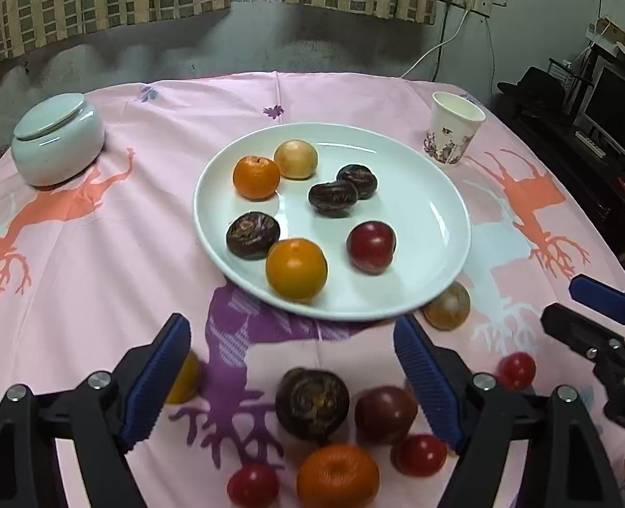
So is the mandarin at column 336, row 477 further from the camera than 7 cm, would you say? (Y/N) Y
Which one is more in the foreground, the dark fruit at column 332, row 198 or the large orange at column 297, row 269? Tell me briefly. It looks like the large orange is nearer.
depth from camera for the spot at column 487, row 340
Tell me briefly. That's 23.2 cm.
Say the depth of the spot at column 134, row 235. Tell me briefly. 26.0 cm.
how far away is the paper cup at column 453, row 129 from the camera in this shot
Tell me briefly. It's about 32.7 cm away.
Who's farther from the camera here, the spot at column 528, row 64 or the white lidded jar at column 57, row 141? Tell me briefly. The spot at column 528, row 64 is further away.
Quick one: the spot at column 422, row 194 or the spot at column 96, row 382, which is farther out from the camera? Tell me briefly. The spot at column 422, row 194 is more distant.
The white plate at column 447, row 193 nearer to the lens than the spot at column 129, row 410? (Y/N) N
